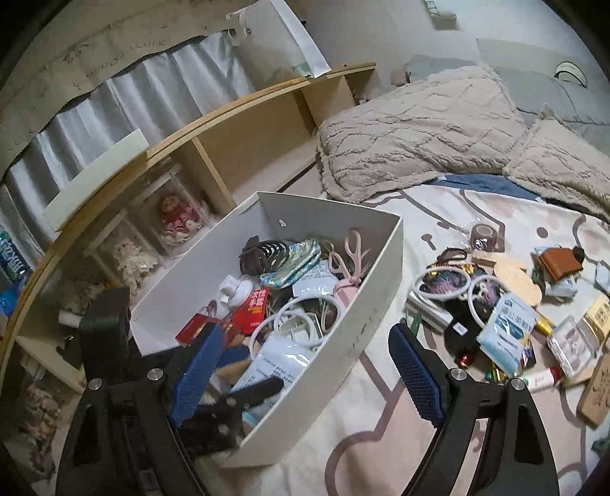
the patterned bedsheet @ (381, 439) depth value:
7 in
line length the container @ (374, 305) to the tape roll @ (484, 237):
9 in
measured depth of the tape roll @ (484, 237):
11 in
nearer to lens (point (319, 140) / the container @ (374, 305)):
the container @ (374, 305)
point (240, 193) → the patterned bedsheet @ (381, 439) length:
30 in
